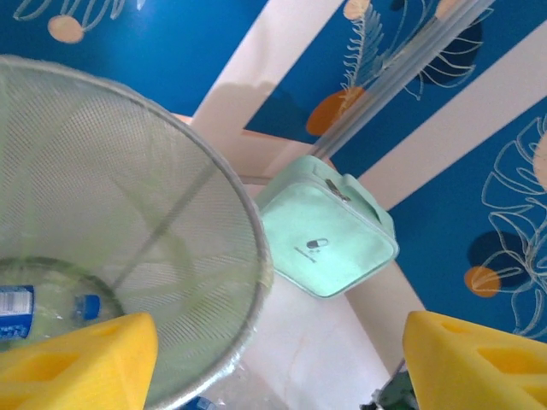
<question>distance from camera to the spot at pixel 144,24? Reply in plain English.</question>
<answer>About 437 mm.</answer>
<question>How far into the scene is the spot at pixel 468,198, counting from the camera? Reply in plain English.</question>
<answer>I'd estimate 680 mm.</answer>
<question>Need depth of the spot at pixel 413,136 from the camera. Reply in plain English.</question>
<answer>Roughly 754 mm from the viewpoint.</answer>
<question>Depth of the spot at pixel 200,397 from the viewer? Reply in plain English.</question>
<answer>The spot at pixel 200,397 sits about 404 mm away.</answer>
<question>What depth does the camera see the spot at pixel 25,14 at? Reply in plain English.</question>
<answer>Depth: 373 mm.</answer>
